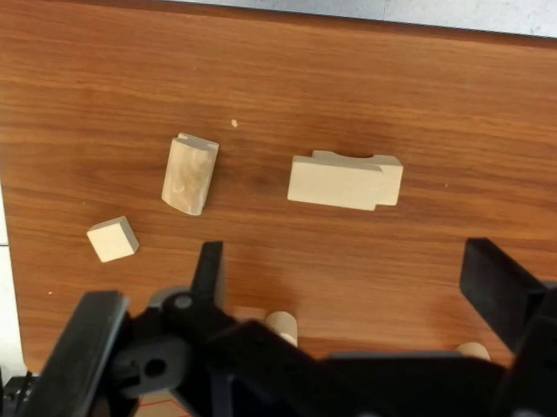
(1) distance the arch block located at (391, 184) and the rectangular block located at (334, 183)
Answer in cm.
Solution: 4.1 centimetres or so.
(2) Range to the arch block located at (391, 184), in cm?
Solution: It's roughly 30.7 centimetres from the lens.
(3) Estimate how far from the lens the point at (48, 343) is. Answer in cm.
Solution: Maybe 42.1 centimetres.
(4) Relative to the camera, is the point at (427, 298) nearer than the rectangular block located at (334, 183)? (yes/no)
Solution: No.
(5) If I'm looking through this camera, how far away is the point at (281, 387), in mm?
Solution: Depth: 78 millimetres.
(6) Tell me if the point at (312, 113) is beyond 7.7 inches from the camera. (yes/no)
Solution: Yes.
